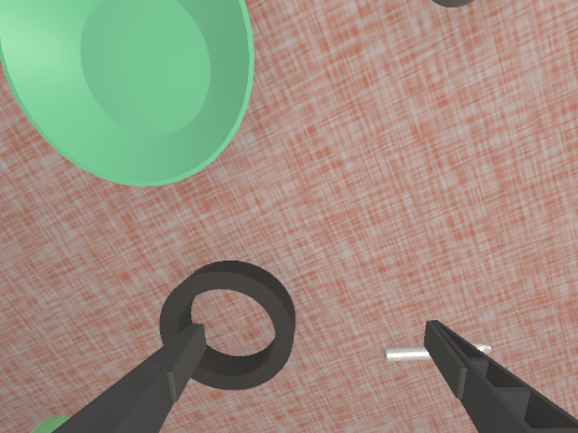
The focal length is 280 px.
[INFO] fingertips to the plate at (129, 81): Left: 12.4 cm, then up: 11.6 cm, then forward: 11.6 cm.
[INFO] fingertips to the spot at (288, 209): Left: 1.8 cm, then up: 2.9 cm, then forward: 11.5 cm.
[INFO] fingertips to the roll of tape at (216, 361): Left: 8.1 cm, then down: 9.9 cm, then forward: 10.4 cm.
